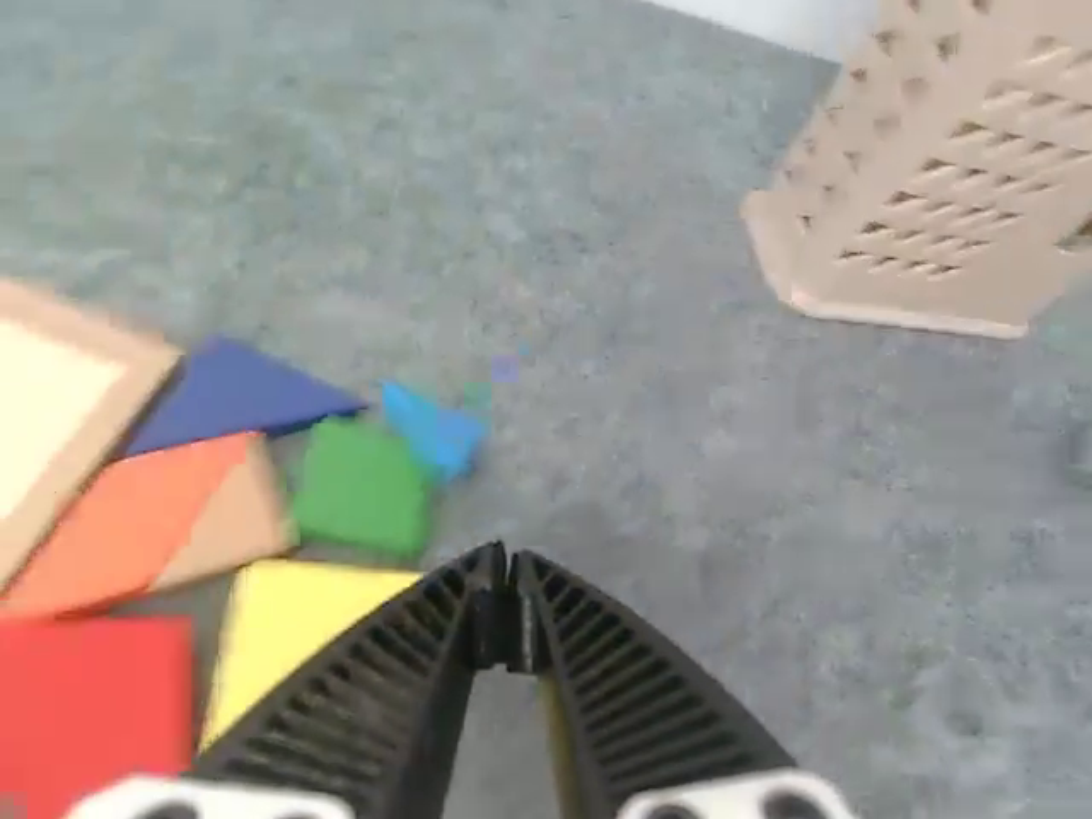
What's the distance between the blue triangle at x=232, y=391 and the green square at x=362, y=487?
47 mm
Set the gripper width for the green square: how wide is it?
36 mm
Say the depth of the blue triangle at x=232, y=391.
220 mm
